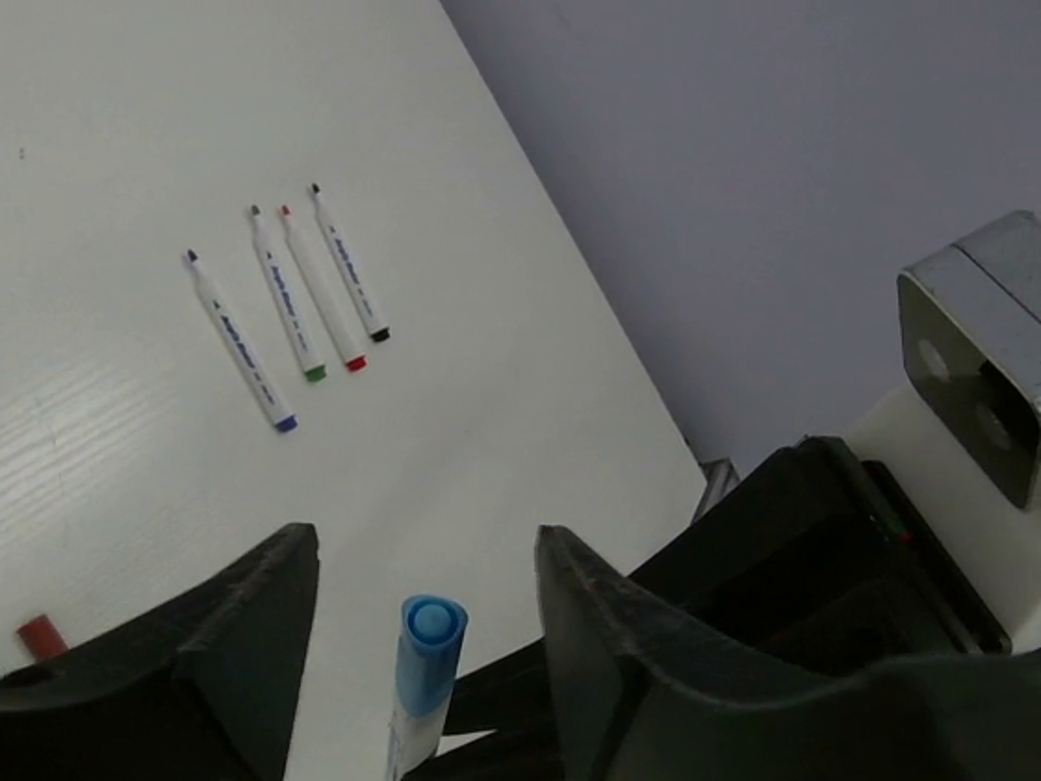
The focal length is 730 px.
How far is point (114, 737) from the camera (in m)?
0.06
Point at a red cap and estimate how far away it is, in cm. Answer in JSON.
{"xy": [38, 635], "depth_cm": 29.5}
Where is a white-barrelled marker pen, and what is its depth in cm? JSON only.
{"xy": [245, 357], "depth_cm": 40.0}
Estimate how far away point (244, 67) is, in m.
0.46
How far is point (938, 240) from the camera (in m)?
0.61
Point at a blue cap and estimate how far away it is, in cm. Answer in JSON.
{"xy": [431, 620], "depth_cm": 13.7}
